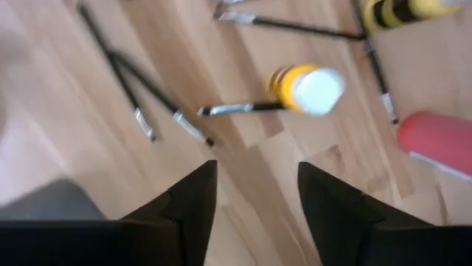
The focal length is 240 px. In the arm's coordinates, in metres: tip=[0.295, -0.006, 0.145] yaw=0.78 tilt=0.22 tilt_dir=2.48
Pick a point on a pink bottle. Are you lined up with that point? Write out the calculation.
Pink bottle: at (436, 139)
Spot straight below the gripper: (251, 135)
Error right in the image ≈ 0.163 m
Error up in the image ≈ 0.002 m
Image right, in the arm's axes = (cos(yaw), sin(yaw)) = (cos(0.78), sin(0.78)) = (0.711, 0.703)
Image up, in the arm's axes = (-sin(yaw), cos(yaw)) = (-0.703, 0.711)
Move = error right × image right + error up × image up = 0.163 × (0.711, 0.703) + 0.002 × (-0.703, 0.711) = (0.114, 0.116) m
Target = tip + move = (0.295, -0.006) + (0.114, 0.116) = (0.409, 0.110) m
Length of the move = √(0.114² + 0.116²) = 0.163 m
Lined up (within 0.02 m)? 0.163 ≥ 0.02, so no
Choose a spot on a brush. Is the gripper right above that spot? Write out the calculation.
Brush: at (240, 109)
Spot straight below the gripper: (251, 135)
Error right in the image ≈ -0.012 m
Error up in the image ≈ 0.026 m
Image right, in the arm's axes = (cos(yaw), sin(yaw)) = (cos(0.78), sin(0.78)) = (0.711, 0.703)
Image up, in the arm's axes = (-sin(yaw), cos(yaw)) = (-0.703, 0.711)
Move = error right × image right + error up × image up = -0.012 × (0.711, 0.703) + 0.026 × (-0.703, 0.711) = (-0.027, 0.010) m
Target = tip + move = (0.295, -0.006) + (-0.027, 0.010) = (0.268, 0.004) m
Length of the move = √((-0.027)² + 0.010²) = 0.029 m
Lined up (within 0.02 m)? 0.029 ≥ 0.02, so no
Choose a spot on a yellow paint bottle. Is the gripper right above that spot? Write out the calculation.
Yellow paint bottle: at (304, 87)
Spot straight below the gripper: (251, 135)
Error right in the image ≈ 0.029 m
Error up in the image ≈ 0.043 m
Image right, in the arm's axes = (cos(yaw), sin(yaw)) = (cos(0.78), sin(0.78)) = (0.711, 0.703)
Image up, in the arm's axes = (-sin(yaw), cos(yaw)) = (-0.703, 0.711)
Move = error right × image right + error up × image up = 0.029 × (0.711, 0.703) + 0.043 × (-0.703, 0.711) = (-0.010, 0.051) m
Target = tip + move = (0.295, -0.006) + (-0.010, 0.051) = (0.285, 0.045) m
Length of the move = √((-0.010)² + 0.051²) = 0.052 m
Lined up (within 0.02 m)? 0.052 ≥ 0.02, so no
